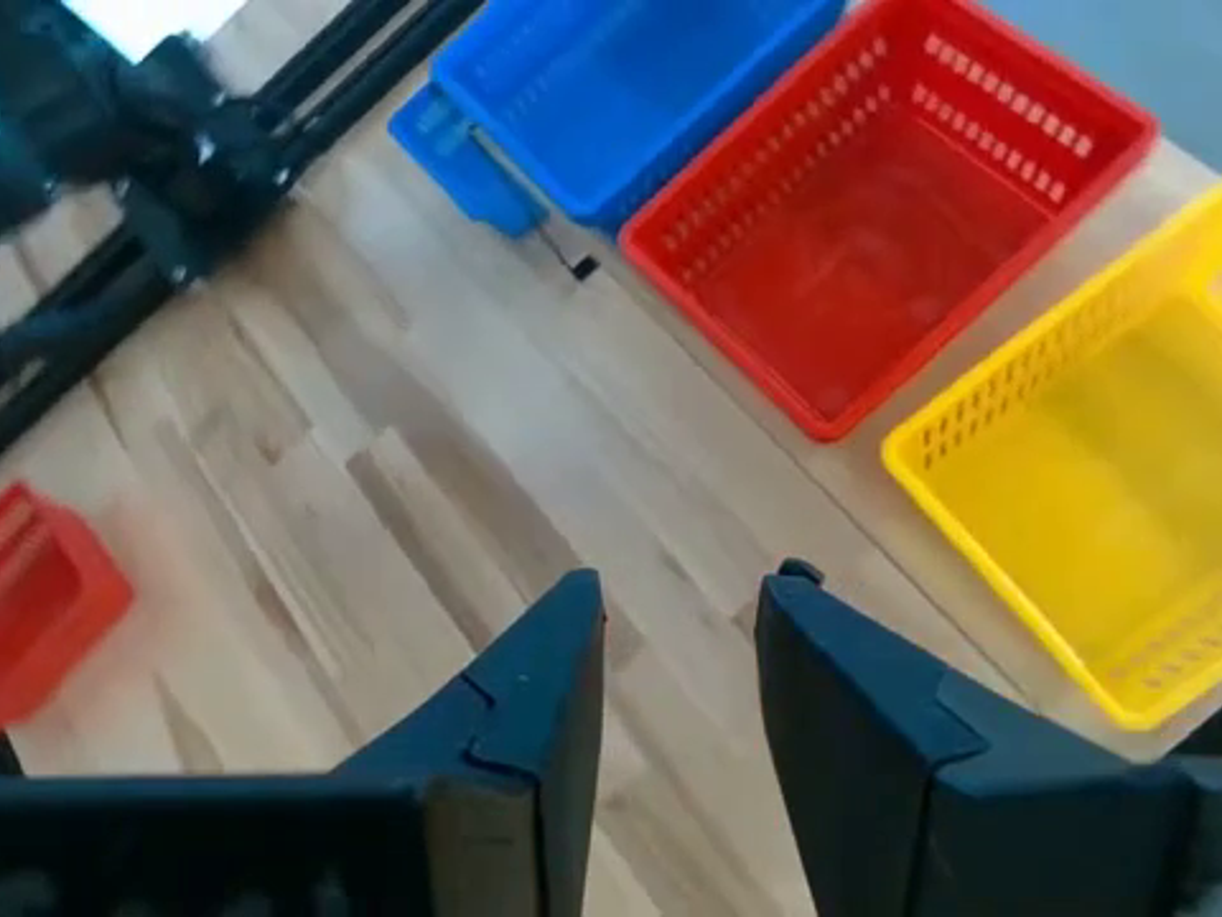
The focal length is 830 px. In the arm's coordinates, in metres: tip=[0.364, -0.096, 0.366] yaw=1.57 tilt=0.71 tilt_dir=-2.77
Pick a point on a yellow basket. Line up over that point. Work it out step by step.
Yellow basket: at (1154, 467)
Going straight down, the gripper lands at: (827, 684)
Gap right in the image ~ 0.128 m
Gap up in the image ~ 0.070 m
Image right, in the arm's axes = (cos(yaw), sin(yaw)) = (cos(1.57), sin(1.57)) = (0.001, 1.000)
Image up, in the arm's axes = (-sin(yaw), cos(yaw)) = (-1.000, 0.001)
Move = gap right * image right + gap up * image up = 0.128 * (0.001, 1.000) + 0.070 * (-1.000, 0.001) = (-0.070, 0.128) m
Goal = tip + move = (0.364, -0.096) + (-0.070, 0.128) = (0.294, 0.032) m
Distance to move = sqrt((-0.070)**2 + 0.128**2) = 0.146 m
Lined up before moving (within 0.02 m)? 0.146 >= 0.02, so no
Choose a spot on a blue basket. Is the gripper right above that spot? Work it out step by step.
Blue basket: at (599, 85)
Going straight down, the gripper lands at: (827, 684)
Gap right in the image ~ -0.081 m
Gap up in the image ~ 0.282 m
Image right, in the arm's axes = (cos(yaw), sin(yaw)) = (cos(1.57), sin(1.57)) = (0.001, 1.000)
Image up, in the arm's axes = (-sin(yaw), cos(yaw)) = (-1.000, 0.001)
Move = gap right * image right + gap up * image up = -0.081 * (0.001, 1.000) + 0.282 * (-1.000, 0.001) = (-0.282, -0.081) m
Goal = tip + move = (0.364, -0.096) + (-0.282, -0.081) = (0.082, -0.177) m
Distance to move = sqrt((-0.282)**2 + (-0.081)**2) = 0.293 m
Lined up (within 0.02 m)? 0.293 >= 0.02, so no
